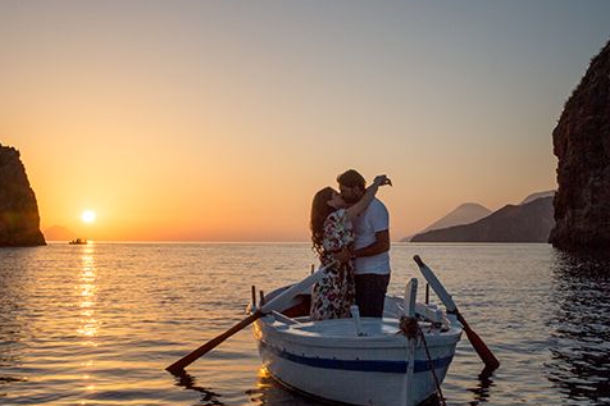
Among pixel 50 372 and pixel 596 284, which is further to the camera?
pixel 596 284

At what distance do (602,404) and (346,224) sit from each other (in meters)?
5.69

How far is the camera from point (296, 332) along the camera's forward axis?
37.5ft

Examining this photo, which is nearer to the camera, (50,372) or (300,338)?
(300,338)

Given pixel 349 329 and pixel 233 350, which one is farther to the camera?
pixel 233 350

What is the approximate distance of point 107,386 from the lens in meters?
13.6

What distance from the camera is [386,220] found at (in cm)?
1151

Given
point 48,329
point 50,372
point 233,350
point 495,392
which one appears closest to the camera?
point 495,392

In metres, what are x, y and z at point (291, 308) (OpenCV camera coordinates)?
(-0.31, 2.56, 15.81)

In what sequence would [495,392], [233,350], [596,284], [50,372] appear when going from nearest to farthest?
[495,392]
[50,372]
[233,350]
[596,284]

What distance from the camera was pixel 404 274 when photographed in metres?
63.3

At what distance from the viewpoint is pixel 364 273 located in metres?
12.1

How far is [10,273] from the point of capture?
58.9m

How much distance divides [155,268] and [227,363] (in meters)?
66.1

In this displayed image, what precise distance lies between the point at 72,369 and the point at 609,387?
11885 mm

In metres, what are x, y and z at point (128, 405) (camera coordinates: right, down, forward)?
(-3.18, 3.68, 11.95)

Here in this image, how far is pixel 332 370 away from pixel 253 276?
2013 inches

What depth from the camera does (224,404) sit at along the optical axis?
1214 centimetres

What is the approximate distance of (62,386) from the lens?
44.7 ft

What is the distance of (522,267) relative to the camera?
70921 millimetres

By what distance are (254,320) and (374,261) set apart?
3547 millimetres

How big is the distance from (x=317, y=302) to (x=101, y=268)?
239 ft

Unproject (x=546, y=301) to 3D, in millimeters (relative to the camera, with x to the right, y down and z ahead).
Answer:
(11975, 4909, 31509)
